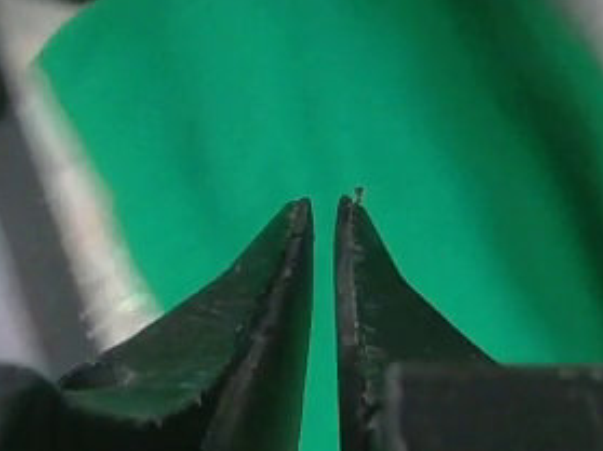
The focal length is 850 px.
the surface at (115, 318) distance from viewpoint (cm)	47.9
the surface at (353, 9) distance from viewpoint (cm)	22.6
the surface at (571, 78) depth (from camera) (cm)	19.5
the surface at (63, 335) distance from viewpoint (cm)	55.0
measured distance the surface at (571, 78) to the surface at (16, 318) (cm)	52.1
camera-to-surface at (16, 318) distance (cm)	63.2
